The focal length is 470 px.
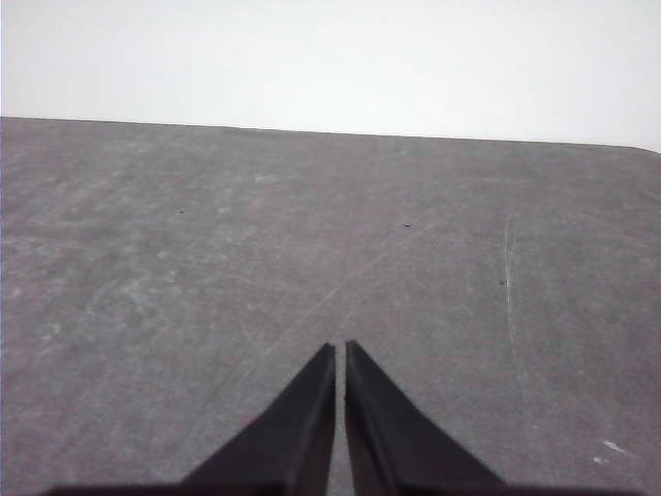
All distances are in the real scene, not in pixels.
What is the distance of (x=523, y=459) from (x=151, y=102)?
66.0 cm

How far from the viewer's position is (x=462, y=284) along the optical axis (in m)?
0.374

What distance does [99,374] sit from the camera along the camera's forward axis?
0.283 meters

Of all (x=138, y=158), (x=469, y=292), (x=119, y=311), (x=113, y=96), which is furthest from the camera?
(x=113, y=96)

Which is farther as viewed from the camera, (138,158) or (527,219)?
(138,158)

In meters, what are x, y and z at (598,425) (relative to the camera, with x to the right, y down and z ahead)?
(0.144, 0.099, 0.261)

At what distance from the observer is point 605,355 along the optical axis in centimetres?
30.9

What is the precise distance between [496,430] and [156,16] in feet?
2.106

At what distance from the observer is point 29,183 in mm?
519

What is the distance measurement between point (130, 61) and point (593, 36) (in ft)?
2.046

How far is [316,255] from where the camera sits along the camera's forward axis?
405 millimetres

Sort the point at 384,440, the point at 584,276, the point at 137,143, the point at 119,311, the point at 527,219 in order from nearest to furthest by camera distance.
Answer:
the point at 384,440 → the point at 119,311 → the point at 584,276 → the point at 527,219 → the point at 137,143

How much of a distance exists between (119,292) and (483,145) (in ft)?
1.706

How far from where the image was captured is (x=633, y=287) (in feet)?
1.238

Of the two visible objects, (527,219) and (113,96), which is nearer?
(527,219)

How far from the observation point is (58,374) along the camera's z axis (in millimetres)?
282

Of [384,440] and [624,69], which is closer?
[384,440]

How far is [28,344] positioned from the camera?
0.993ft

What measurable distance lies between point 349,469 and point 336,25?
558mm

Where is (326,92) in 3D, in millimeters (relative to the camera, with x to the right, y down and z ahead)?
(-18, -219, 663)

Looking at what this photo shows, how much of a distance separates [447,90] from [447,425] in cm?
51.3

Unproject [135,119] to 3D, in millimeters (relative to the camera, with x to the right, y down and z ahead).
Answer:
(-303, -190, 699)

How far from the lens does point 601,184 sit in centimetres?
56.0
